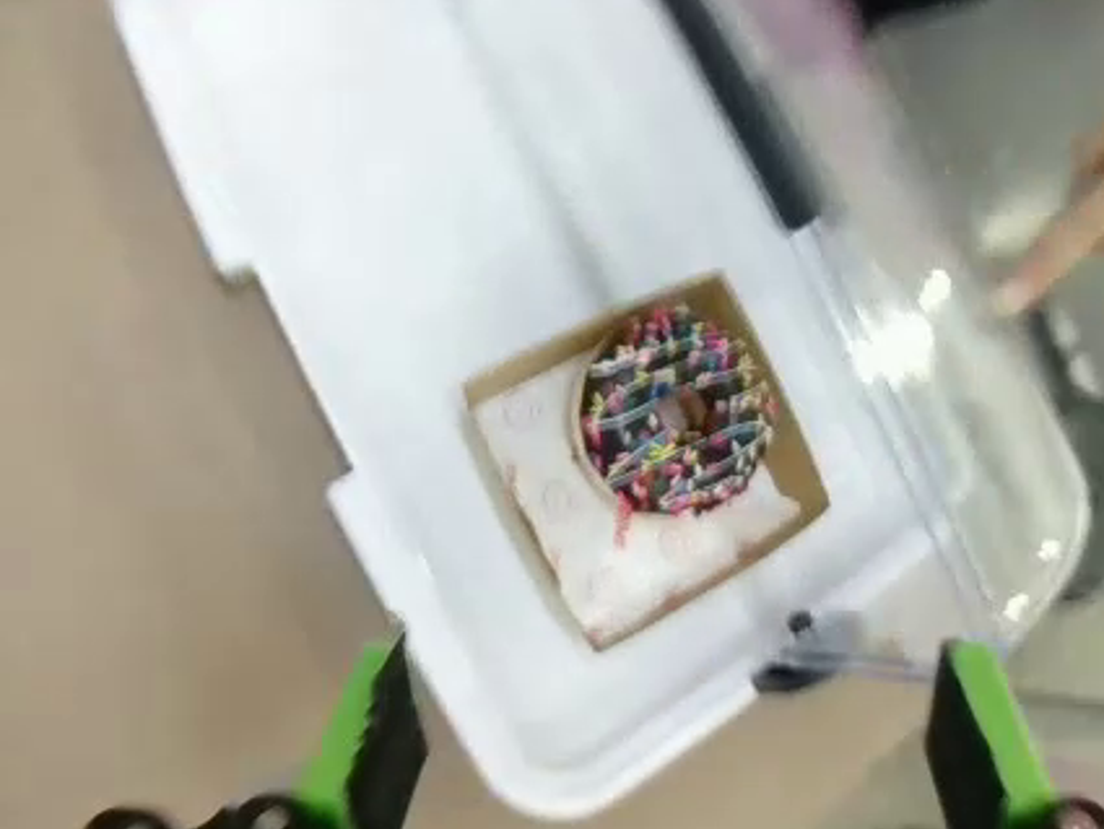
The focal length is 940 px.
**Please work out how wide the sprinkled chocolate donut is. Measure in metres.**
0.089

**Range to the sprinkled chocolate donut? Measure in metres.**
0.425

